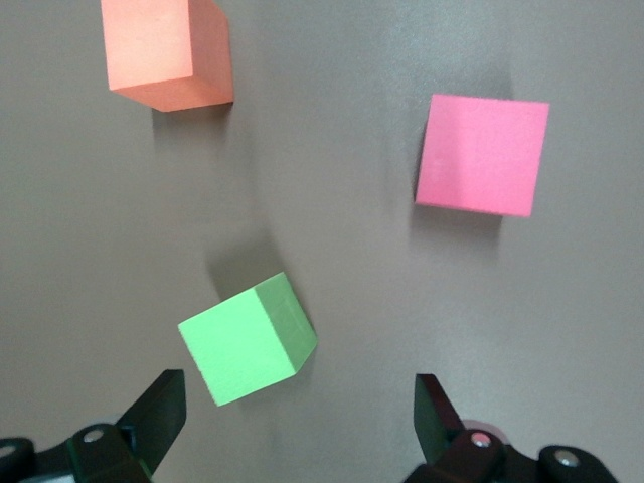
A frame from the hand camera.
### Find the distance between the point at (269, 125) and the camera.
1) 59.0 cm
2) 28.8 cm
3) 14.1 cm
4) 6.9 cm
2) 28.8 cm

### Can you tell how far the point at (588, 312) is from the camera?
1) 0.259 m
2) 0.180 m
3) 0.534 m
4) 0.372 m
1) 0.259 m

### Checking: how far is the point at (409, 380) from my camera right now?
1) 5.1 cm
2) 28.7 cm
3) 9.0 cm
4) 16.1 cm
2) 28.7 cm

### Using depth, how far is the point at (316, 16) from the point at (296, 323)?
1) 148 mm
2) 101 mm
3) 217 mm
3) 217 mm

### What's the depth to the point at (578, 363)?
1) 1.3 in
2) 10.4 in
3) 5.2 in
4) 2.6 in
2) 10.4 in

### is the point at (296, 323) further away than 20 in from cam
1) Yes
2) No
2) No

